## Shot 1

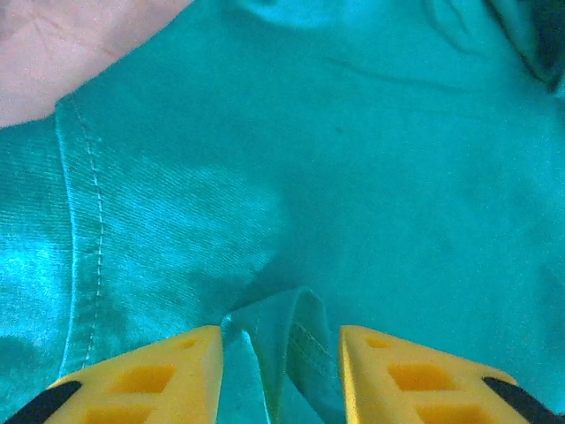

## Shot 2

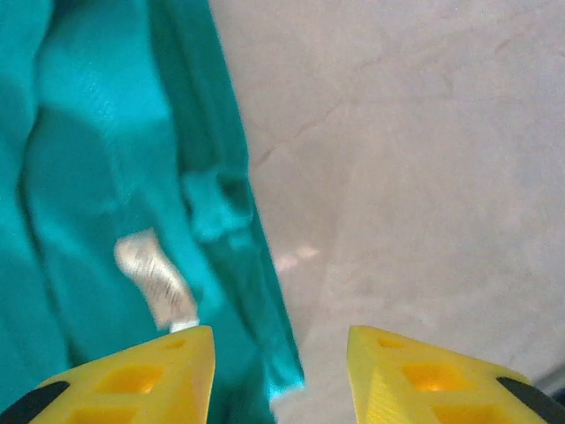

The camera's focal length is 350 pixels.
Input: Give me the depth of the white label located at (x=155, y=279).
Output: 13.2 centimeters
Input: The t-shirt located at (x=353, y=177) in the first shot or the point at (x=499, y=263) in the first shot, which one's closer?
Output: the t-shirt located at (x=353, y=177) in the first shot
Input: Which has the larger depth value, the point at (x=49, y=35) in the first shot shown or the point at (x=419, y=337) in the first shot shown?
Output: the point at (x=419, y=337) in the first shot shown
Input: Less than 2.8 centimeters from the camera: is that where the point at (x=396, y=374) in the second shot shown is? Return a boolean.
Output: false
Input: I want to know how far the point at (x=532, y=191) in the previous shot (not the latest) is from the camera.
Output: 15.9 centimeters
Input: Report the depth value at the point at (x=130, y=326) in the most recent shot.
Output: 13.6 centimeters
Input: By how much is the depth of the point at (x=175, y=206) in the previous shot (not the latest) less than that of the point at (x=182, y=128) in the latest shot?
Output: 3.2 centimeters
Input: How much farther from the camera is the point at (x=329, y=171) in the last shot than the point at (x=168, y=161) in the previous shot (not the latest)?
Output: 8.6 centimeters
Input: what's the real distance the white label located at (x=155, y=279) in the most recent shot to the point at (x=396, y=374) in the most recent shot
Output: 9.6 centimeters
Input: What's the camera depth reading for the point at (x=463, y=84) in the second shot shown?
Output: 18.0 centimeters
